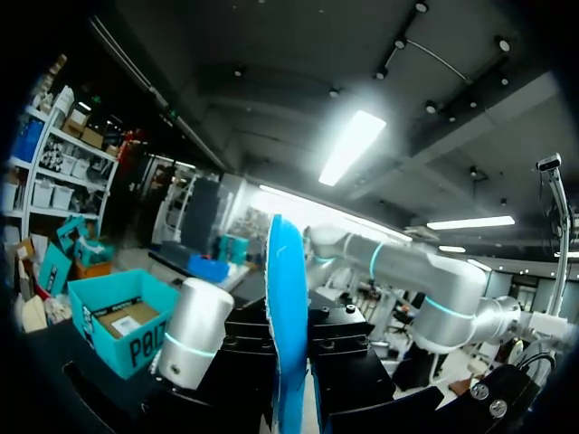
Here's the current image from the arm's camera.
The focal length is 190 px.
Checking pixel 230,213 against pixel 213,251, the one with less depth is pixel 213,251.
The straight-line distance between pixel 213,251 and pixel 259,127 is 3.2 m.
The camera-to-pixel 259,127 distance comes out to 3.9 m.
